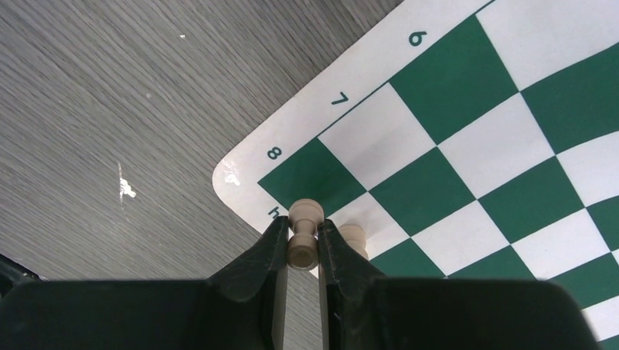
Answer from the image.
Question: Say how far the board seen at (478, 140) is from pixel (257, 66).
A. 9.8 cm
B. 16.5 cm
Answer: A.

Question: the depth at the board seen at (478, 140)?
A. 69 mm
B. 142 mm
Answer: B.

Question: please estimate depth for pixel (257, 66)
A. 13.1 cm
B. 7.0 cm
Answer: A.

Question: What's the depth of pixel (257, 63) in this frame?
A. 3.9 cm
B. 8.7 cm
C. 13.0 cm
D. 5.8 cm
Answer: C.

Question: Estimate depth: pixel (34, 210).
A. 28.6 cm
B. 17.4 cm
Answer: B.

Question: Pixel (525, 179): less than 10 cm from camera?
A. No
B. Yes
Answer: A.

